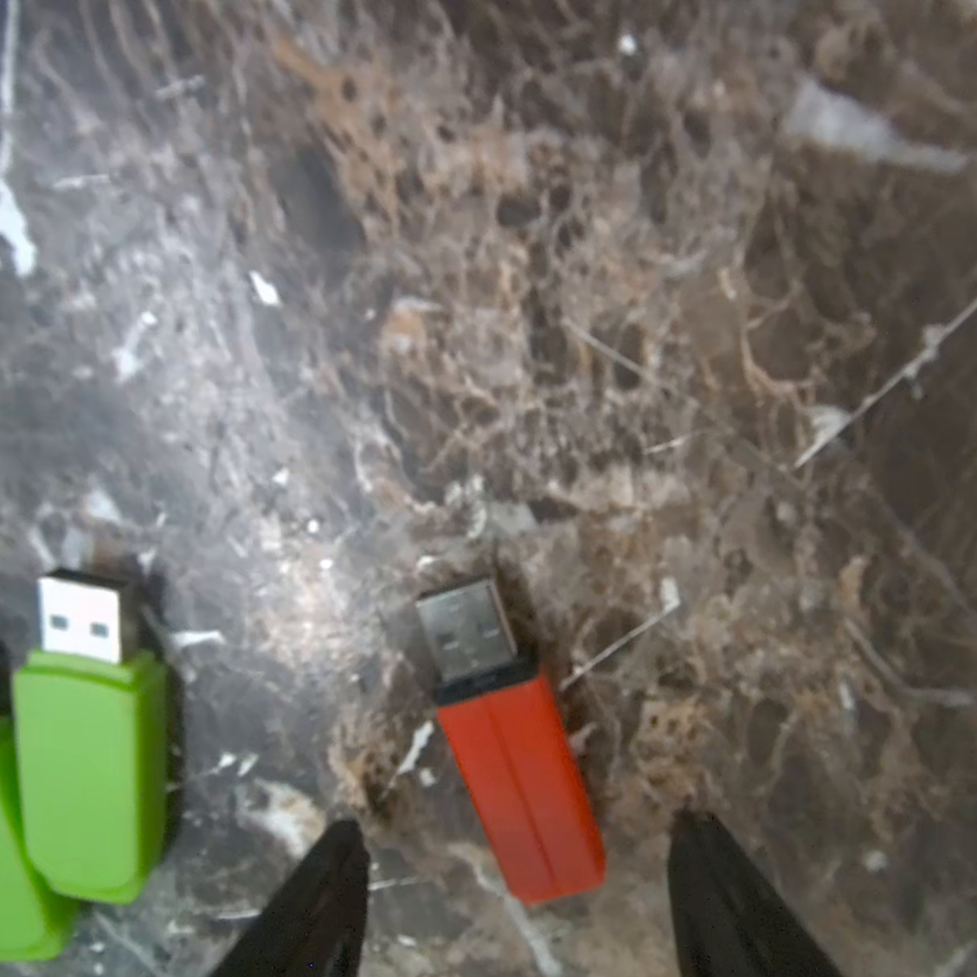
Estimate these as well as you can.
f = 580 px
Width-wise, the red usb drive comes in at 1.7 cm.
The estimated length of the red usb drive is 5.2 cm.
